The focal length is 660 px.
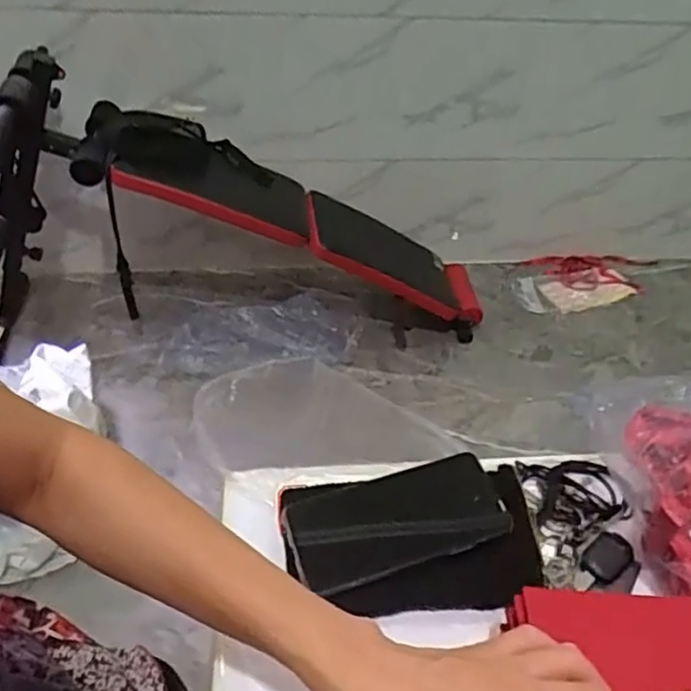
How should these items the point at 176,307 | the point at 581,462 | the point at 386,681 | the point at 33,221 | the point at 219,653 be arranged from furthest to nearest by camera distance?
the point at 176,307 > the point at 33,221 > the point at 581,462 > the point at 219,653 > the point at 386,681

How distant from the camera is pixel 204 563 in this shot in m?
0.363

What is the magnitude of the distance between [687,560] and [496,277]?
1693mm

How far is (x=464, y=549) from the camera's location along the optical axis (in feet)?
1.622

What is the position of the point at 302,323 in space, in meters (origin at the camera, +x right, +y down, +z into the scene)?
(-0.125, -0.064, 1.919)

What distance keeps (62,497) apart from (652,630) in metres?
0.360

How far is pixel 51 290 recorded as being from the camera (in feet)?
6.620

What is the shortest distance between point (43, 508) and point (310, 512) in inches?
8.01

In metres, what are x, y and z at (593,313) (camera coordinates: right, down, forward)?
(0.767, -0.098, 2.040)

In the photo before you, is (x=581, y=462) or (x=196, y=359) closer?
(x=581, y=462)

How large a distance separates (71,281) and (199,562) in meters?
1.828

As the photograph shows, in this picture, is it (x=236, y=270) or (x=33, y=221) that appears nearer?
(x=33, y=221)

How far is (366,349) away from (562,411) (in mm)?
554

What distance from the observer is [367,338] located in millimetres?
1888

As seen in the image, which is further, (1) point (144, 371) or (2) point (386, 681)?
(1) point (144, 371)

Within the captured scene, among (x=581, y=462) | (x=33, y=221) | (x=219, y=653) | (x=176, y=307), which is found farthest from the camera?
(x=176, y=307)

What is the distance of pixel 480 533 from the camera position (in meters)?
0.498

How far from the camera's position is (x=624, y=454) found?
592mm

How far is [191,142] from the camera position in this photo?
5.573 feet

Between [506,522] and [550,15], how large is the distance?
3.999ft

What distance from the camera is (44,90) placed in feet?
5.032

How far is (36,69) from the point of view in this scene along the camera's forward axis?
151.4 centimetres

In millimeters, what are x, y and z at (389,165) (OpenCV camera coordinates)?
(122, -500, 1838)
